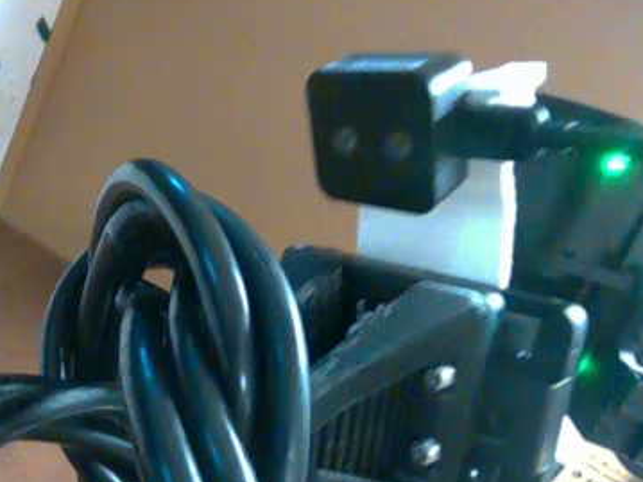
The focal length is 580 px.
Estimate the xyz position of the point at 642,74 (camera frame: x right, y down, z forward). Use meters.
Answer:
(0.380, -0.198, 0.747)

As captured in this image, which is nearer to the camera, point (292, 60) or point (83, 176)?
point (292, 60)

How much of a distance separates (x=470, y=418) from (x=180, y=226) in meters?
0.119

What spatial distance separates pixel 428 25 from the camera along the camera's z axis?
2.534 ft

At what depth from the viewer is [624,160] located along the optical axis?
0.221 meters

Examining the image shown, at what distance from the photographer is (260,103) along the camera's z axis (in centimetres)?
82.5

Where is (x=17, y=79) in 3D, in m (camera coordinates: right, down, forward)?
(-0.443, -0.236, 0.812)

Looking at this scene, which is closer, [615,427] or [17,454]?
[615,427]

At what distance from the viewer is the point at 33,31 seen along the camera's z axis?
0.794 metres

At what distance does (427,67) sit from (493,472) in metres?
0.118

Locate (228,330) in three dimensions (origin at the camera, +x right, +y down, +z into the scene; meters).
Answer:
(-0.011, 0.011, 0.068)

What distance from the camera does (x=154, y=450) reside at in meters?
0.060

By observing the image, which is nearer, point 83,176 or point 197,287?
point 197,287

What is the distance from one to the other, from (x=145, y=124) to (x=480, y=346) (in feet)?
2.576

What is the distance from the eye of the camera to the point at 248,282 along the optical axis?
7.3 cm

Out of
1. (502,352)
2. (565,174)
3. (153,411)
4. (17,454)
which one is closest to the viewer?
(153,411)

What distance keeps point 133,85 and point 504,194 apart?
77.4 centimetres

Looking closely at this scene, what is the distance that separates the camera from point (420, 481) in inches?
6.33

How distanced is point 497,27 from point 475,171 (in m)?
0.652

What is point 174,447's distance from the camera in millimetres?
60

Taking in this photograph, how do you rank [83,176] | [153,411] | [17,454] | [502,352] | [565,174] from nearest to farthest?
[153,411]
[502,352]
[565,174]
[17,454]
[83,176]

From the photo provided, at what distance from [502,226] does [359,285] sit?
1.84 inches

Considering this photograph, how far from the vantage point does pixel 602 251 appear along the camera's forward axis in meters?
0.236
